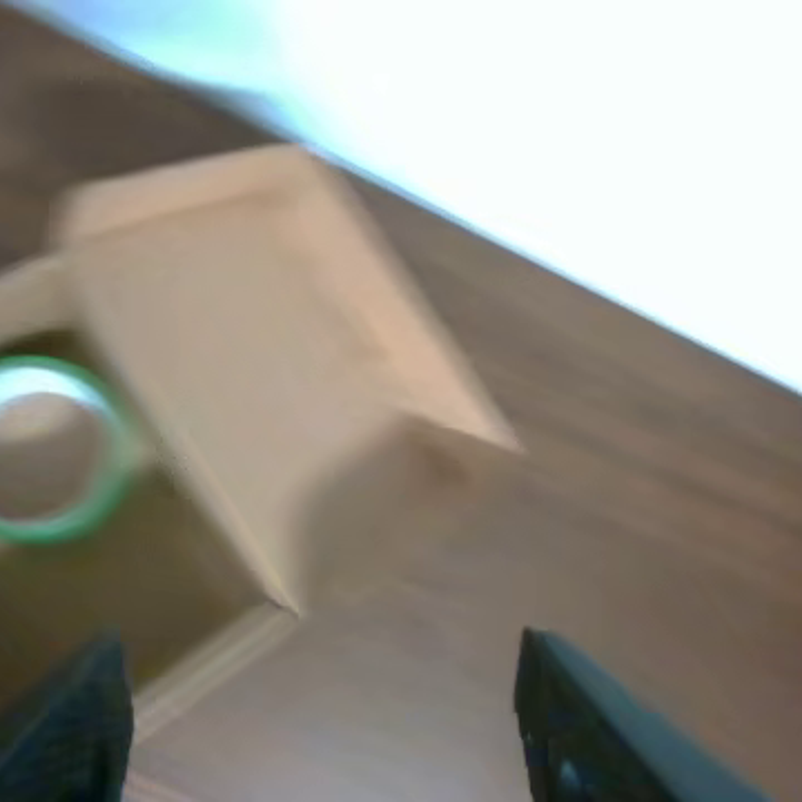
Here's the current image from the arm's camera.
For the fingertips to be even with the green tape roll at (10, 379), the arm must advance 267 mm.
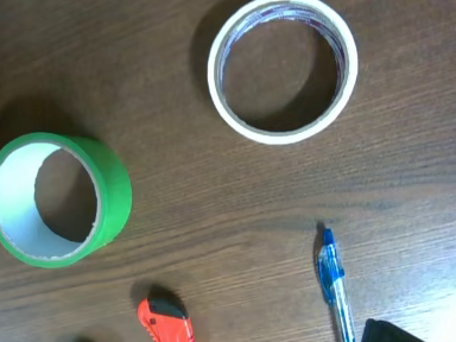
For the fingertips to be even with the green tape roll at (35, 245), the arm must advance 163 mm.
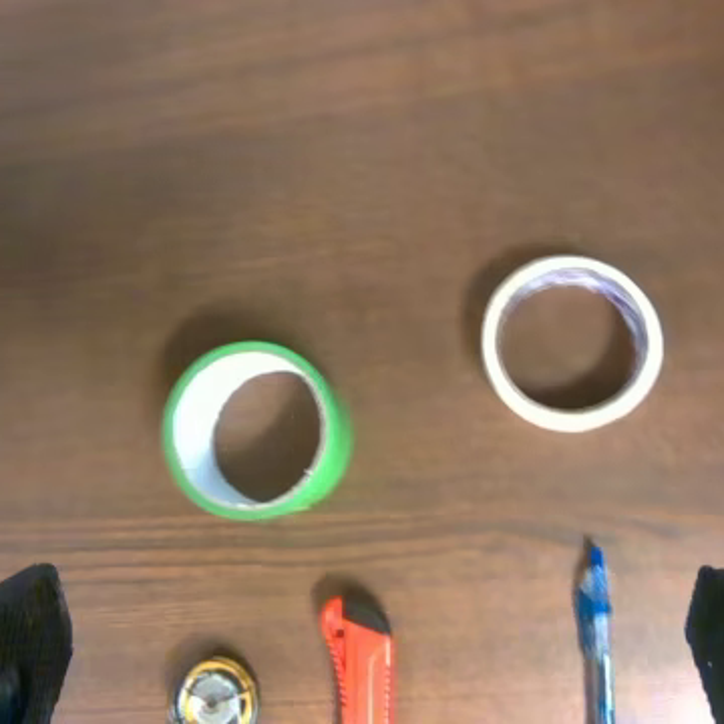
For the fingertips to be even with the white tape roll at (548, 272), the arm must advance 272 mm.
